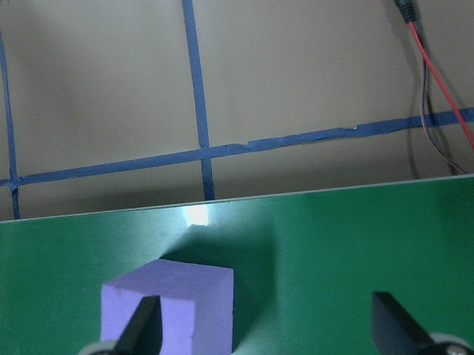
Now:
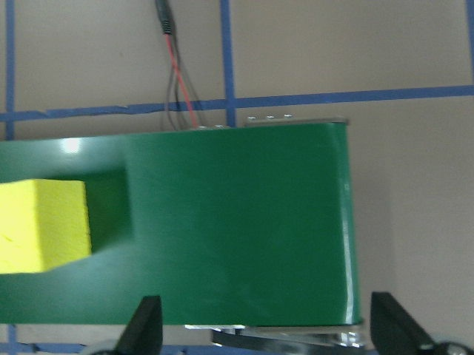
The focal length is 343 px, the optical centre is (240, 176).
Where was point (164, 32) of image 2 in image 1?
[406, 20]
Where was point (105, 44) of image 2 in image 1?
[317, 48]
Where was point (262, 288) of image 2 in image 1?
out of view
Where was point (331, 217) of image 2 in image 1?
out of view
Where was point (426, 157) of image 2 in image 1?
out of view
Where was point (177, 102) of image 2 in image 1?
[431, 114]
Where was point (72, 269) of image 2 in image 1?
out of view
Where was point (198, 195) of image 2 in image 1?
out of view
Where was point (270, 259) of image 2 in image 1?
out of view
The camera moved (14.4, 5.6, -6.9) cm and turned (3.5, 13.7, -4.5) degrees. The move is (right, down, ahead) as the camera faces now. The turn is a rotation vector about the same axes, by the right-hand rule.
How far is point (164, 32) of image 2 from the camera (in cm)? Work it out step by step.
Same point in image 1: (406, 20)
Lens distortion: small
Without the rotation = (406, 20) rotated by (-3.5, -13.7, 4.5) degrees = (321, 65)
Parallax in x = 321 - 164 = 157 px
Pixels from centre = 321 - 240 = 81 px
Depth = (focal length * move right - pixels from centre * move ahead) / parallax = (343 * 14.4 - 81 * (-6.9)) / 157 = (4939.2 - (-558.9)) / 157 = 5498.1 / 157 = 35.0 cm
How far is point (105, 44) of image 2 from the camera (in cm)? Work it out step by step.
Same point in image 1: (317, 48)
Lens distortion: small
Without the rotation = (317, 48) rotated by (-3.5, -13.7, 4.5) degrees = (242, 77)
Parallax in x = 242 - 105 = 137 px
Pixels from centre = 242 - 240 = 2 px
Depth = (focal length * move right - pixels from centre * move ahead) / parallax = (343 * 14.4 - 2 * (-6.9)) / 137 = (4939.2 - (-13.8)) / 137 = 4953 / 137 = 36.2 cm
